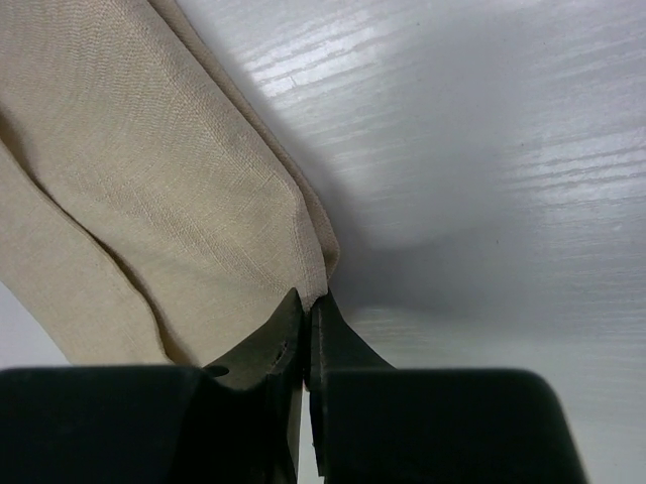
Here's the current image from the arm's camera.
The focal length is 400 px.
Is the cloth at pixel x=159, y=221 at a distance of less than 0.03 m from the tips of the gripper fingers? No
